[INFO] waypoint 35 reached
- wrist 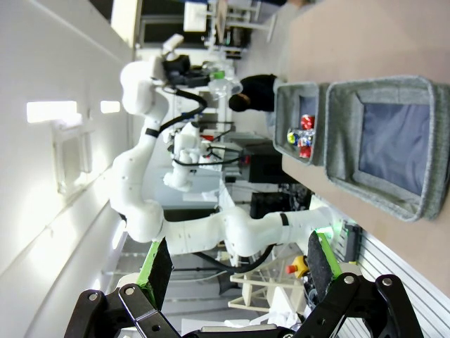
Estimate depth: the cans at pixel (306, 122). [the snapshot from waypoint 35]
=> Approx. 0.71m.
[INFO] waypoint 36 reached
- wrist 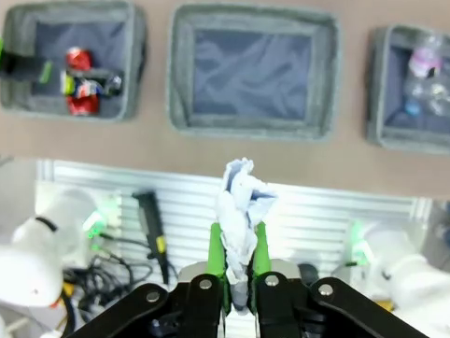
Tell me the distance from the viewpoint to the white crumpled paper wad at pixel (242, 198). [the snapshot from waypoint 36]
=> Approx. 0.12m.
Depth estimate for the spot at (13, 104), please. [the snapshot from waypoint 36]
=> Approx. 0.62m.
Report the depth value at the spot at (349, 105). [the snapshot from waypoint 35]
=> Approx. 0.53m.
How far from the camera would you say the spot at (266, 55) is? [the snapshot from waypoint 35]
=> Approx. 3.79m.
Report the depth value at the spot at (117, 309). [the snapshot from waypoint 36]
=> Approx. 0.10m.
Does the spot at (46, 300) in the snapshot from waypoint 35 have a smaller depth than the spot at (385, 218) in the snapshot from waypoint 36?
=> Nope.
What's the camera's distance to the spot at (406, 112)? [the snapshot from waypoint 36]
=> Approx. 0.61m.
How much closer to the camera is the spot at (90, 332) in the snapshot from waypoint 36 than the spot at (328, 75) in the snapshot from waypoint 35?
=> 0.57m.
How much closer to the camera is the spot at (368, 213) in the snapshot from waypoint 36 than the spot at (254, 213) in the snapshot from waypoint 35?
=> 2.16m.
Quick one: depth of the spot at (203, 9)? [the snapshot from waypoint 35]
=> Approx. 4.24m.
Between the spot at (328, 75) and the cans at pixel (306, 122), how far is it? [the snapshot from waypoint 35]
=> Approx. 0.15m.
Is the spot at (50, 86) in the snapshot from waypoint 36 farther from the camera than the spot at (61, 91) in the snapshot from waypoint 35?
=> Nope.
